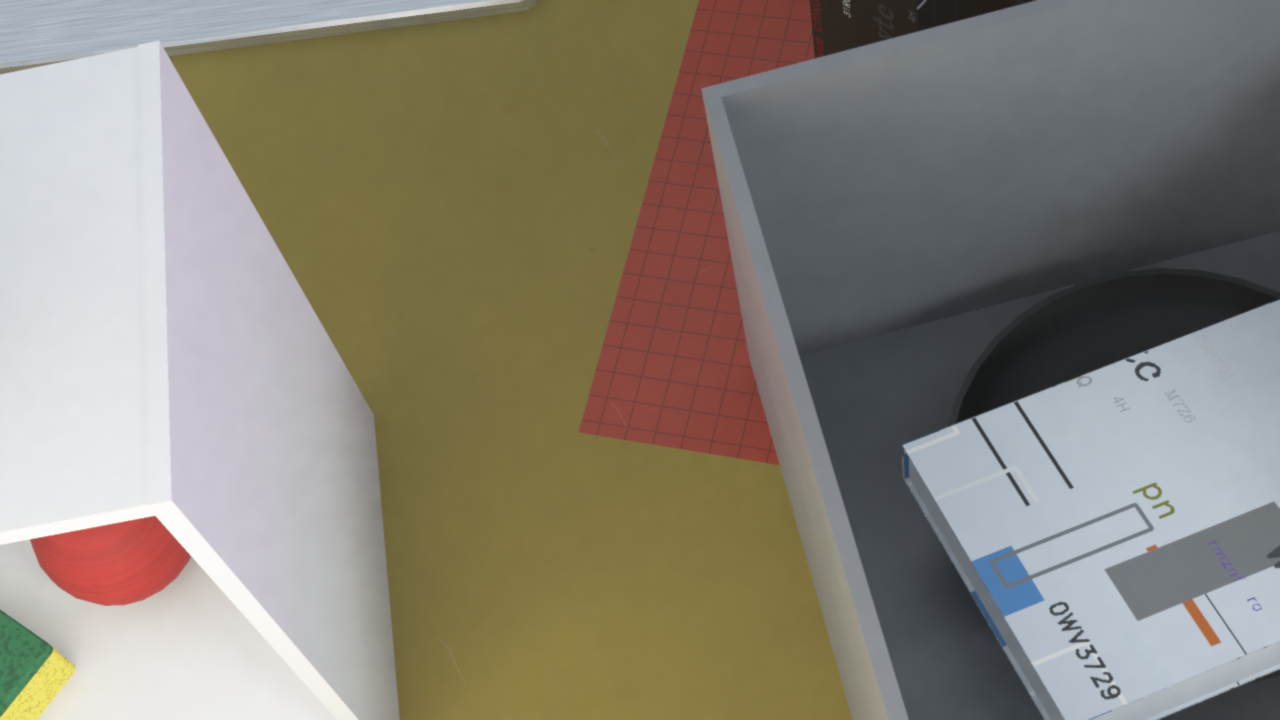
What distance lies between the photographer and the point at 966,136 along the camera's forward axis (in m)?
0.79

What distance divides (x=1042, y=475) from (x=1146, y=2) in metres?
0.19

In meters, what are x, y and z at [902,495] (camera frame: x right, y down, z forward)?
(0.119, 0.061, 0.876)

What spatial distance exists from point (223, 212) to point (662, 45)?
0.36 m

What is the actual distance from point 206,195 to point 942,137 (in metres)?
0.29

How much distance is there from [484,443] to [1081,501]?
0.29 m

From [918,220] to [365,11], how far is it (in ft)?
1.18

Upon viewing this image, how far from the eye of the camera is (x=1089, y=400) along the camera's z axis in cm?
80.2

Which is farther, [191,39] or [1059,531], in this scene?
[191,39]

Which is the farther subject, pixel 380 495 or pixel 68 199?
pixel 380 495

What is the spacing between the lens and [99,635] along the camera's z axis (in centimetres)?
89.2

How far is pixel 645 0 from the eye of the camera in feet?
3.39

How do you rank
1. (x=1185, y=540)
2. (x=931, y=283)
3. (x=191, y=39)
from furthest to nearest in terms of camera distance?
(x=191, y=39) → (x=931, y=283) → (x=1185, y=540)

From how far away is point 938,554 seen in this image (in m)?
0.86

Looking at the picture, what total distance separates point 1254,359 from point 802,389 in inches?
9.59

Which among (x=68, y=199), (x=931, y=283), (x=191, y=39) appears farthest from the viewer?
(x=191, y=39)

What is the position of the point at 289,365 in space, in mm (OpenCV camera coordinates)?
(-141, 2, 780)

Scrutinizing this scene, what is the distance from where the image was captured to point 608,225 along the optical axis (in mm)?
969

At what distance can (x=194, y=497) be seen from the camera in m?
0.61

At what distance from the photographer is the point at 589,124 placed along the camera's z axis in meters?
1.00

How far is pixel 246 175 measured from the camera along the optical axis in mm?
1013

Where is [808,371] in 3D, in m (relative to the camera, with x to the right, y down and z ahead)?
(0.079, 0.005, 0.912)
